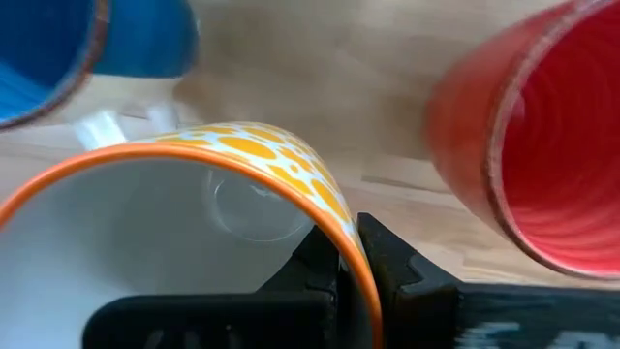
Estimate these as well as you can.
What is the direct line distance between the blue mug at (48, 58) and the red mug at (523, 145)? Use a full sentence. The distance separating the blue mug at (48, 58) and the red mug at (523, 145) is roughly 24.8 cm.
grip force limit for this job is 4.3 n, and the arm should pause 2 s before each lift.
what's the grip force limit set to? the grip force limit is 4.3 n.
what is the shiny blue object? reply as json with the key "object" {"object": "cup"}
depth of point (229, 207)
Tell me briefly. Point (229, 207) is at a depth of 15.7 cm.
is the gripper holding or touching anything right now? yes, it has the rim of a white cup with an orange edge and a yellow-orange spotted pattern between its fingers.
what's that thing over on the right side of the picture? it's a red cup.
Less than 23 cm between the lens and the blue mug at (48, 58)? yes
